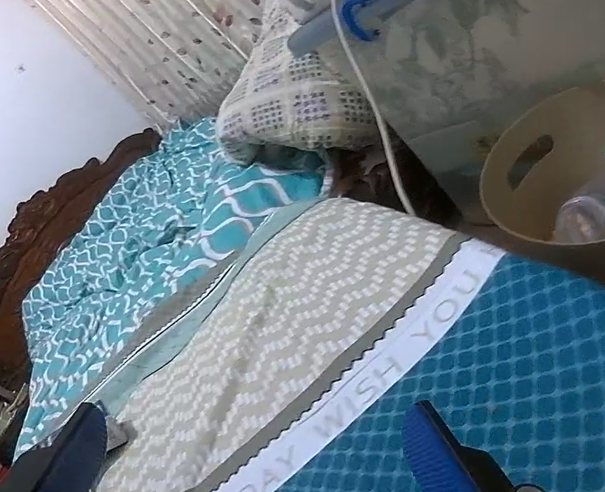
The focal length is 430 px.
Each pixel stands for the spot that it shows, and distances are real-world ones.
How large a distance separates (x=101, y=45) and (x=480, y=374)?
8.212 feet

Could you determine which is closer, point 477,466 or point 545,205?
point 477,466

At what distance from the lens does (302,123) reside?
63.3cm

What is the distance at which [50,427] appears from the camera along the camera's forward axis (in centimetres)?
64.2

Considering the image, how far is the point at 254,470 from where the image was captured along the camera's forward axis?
0.261 m

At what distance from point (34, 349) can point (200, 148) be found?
3.884 feet

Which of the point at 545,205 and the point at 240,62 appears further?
the point at 240,62

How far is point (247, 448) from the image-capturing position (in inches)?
11.18

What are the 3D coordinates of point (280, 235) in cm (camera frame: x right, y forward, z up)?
(-2.7, 54.1, 1.3)

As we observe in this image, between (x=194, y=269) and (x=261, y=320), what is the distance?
0.328m

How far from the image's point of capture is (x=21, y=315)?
1924 millimetres

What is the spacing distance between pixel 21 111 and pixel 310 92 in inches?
86.09

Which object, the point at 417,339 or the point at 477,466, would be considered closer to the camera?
the point at 477,466

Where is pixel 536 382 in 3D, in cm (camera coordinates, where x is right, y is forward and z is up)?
(11.3, 17.7, -6.0)

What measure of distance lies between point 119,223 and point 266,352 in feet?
6.050

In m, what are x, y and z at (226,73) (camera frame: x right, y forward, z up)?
(-0.299, 1.711, 0.734)

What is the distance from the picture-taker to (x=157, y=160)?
2.303 metres

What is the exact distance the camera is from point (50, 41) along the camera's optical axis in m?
2.088

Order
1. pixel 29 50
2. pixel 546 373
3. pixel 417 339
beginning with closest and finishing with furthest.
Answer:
pixel 546 373
pixel 417 339
pixel 29 50

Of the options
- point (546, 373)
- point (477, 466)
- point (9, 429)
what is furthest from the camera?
point (9, 429)

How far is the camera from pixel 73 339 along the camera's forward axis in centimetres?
115.2

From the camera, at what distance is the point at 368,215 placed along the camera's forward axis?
1.466 feet

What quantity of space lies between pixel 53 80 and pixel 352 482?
8.718 ft
